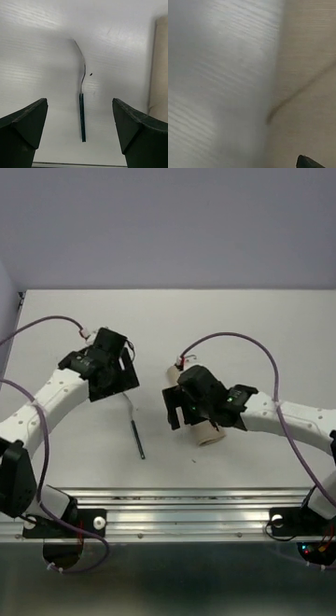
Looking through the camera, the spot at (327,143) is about 19.7 centimeters away.
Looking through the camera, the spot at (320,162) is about 19.8 centimeters away.
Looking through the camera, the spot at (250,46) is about 21.6 centimeters away.
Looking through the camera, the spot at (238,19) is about 21.6 centimeters away.
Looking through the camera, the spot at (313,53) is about 18.7 centimeters away.
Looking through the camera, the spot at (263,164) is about 21.8 centimeters away.
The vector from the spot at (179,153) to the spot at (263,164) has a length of 6.3 centimeters.
